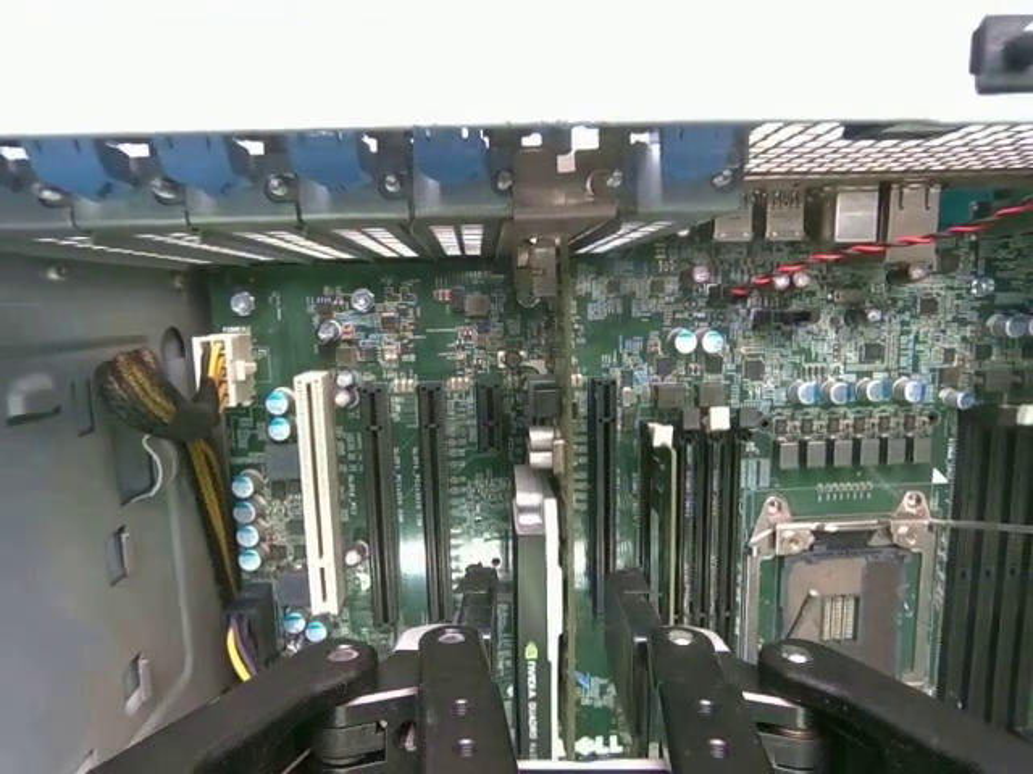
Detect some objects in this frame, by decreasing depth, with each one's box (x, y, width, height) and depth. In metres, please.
- green motherboard: [213, 231, 820, 525]; 0.241 m
- black cable bundle: [95, 343, 144, 262]; 0.158 m

